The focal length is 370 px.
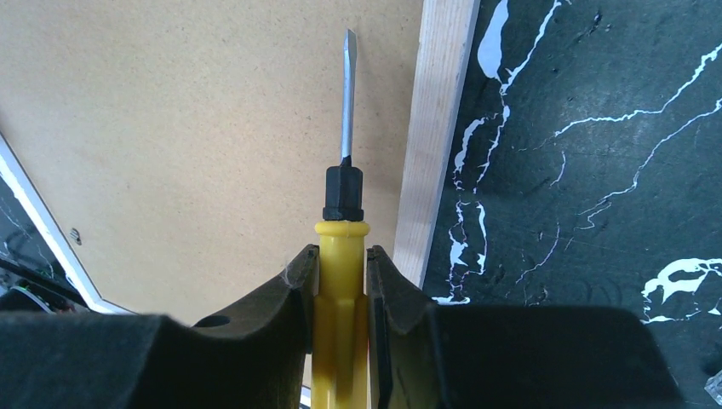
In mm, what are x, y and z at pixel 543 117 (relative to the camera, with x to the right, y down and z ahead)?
(68, -34, 138)

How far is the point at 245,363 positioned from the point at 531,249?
0.15 m

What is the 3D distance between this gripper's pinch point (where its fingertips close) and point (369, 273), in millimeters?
36

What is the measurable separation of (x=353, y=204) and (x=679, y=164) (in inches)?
4.61

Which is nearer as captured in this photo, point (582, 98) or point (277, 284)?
point (277, 284)

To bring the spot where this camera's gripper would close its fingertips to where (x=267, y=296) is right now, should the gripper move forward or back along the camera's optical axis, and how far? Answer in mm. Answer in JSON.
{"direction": "back", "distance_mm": 59}

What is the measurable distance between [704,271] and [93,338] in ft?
0.65

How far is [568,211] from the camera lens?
15.5cm

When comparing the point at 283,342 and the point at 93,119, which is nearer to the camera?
the point at 283,342

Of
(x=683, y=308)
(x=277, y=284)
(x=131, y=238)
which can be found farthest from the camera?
(x=131, y=238)

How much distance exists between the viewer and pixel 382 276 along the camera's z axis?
0.345 ft

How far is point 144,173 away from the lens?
0.23 metres

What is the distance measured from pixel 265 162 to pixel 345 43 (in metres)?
0.08

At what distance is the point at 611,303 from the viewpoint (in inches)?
6.77

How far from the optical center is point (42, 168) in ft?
0.91

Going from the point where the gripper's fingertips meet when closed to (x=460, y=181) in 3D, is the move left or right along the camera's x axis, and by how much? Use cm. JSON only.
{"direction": "right", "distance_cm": 5.2}

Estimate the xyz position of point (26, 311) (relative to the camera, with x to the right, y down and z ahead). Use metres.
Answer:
(-0.414, 0.127, 0.452)

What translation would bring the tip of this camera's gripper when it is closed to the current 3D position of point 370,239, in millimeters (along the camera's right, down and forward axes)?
(13, -1, 44)

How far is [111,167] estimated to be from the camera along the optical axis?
0.24 meters

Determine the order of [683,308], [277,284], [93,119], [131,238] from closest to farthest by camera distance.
[277,284]
[683,308]
[93,119]
[131,238]

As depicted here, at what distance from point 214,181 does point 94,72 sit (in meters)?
0.09

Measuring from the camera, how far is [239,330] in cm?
6.5

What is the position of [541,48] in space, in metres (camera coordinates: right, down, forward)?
(0.062, -0.055, 0.126)

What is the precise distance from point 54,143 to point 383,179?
0.24 m

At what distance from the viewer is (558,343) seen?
1.25 inches

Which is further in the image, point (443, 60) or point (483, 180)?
point (483, 180)

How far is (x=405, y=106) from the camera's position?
145 mm
